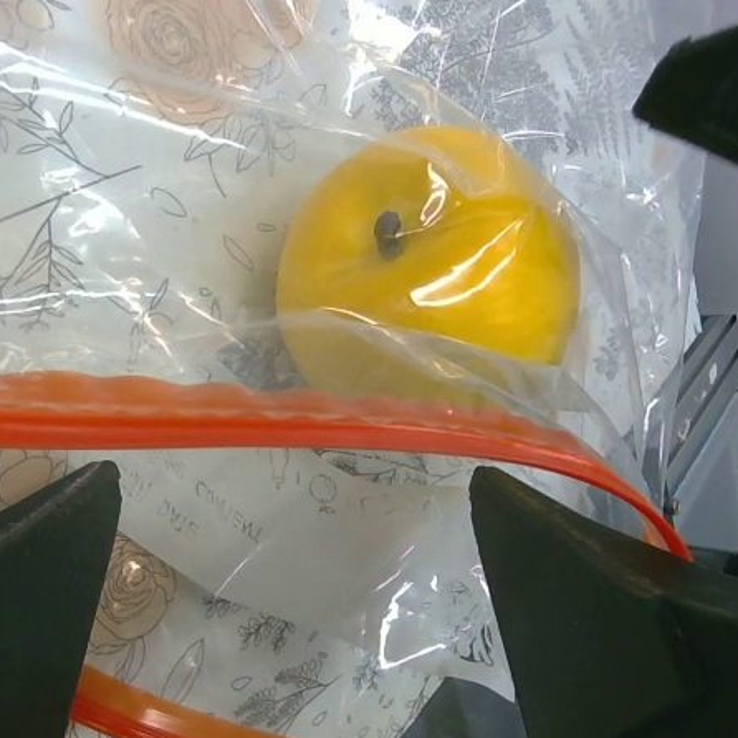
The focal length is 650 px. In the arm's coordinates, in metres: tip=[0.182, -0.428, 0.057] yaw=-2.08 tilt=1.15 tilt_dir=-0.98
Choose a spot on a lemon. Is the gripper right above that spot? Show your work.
Lemon: at (429, 249)
Going straight down, the gripper lands at: (201, 476)
Gap right in the image ~ 0.023 m
Gap up in the image ~ 0.055 m
Image right, in the arm's axes = (cos(yaw), sin(yaw)) = (cos(-2.08), sin(-2.08)) = (-0.487, -0.873)
Image up, in the arm's axes = (-sin(yaw), cos(yaw)) = (0.873, -0.487)
Move = gap right * image right + gap up * image up = 0.023 * (-0.487, -0.873) + 0.055 * (0.873, -0.487) = (0.037, -0.047) m
New position = tip + move = (0.182, -0.428) + (0.037, -0.047) = (0.219, -0.475) m
Distance to move = sqrt(0.037**2 + (-0.047)**2) = 0.060 m
Lined up (within 0.02 m)? 0.060 >= 0.02, so no
